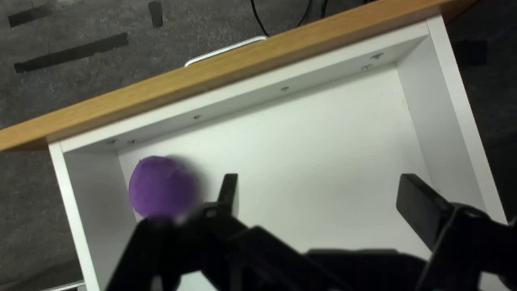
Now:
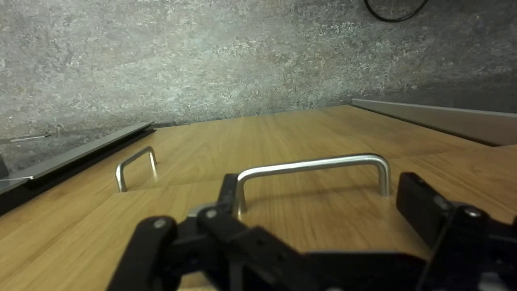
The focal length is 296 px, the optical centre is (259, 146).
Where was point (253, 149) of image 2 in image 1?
hidden
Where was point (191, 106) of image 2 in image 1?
hidden
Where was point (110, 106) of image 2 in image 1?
hidden
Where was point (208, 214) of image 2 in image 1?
on the gripper
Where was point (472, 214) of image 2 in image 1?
on the gripper
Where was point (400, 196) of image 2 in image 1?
on the gripper
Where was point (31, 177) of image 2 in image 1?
out of view
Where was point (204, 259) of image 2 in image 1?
on the gripper
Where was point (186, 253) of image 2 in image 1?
on the gripper
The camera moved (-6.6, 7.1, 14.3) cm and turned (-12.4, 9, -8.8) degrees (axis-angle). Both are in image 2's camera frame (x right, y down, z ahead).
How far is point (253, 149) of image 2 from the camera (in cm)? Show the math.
In image 1: hidden, so can't triangulate
Depth: about 46.1 cm
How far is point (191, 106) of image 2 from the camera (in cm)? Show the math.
In image 1: hidden, so can't triangulate
Depth: about 94.0 cm
